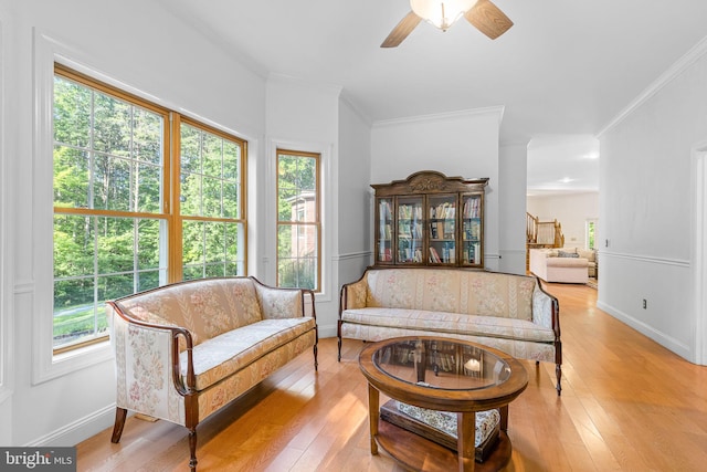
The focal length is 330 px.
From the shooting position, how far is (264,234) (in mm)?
3508

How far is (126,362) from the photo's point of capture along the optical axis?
1.81 meters

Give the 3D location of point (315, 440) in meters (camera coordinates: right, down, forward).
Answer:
(-0.22, 1.17, 1.89)

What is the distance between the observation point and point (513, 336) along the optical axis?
2594 mm

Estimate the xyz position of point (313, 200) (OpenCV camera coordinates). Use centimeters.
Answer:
(-47, -41, 385)

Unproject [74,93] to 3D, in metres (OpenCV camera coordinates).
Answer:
(-1.67, -0.85, 1.99)

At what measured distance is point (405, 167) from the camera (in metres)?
4.70

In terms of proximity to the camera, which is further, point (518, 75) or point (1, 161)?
point (518, 75)

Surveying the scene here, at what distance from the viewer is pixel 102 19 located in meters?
2.01

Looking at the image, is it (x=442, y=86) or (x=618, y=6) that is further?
(x=442, y=86)

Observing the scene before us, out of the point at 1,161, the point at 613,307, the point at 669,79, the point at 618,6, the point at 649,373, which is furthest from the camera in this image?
the point at 613,307

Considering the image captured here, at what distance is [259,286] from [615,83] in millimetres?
4256

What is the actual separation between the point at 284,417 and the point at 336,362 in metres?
0.97

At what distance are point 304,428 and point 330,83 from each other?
3.26 metres

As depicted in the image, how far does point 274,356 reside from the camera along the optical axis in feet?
7.47

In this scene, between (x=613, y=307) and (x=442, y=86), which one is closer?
(x=442, y=86)

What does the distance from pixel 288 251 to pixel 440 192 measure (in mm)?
1988

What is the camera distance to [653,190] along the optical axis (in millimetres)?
3695

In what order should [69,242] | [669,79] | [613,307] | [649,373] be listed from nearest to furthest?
1. [69,242]
2. [649,373]
3. [669,79]
4. [613,307]

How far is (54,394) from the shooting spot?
1771 millimetres

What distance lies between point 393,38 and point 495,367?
2.12 metres

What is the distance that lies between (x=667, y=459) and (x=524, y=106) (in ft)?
12.4

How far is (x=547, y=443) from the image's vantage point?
1856mm
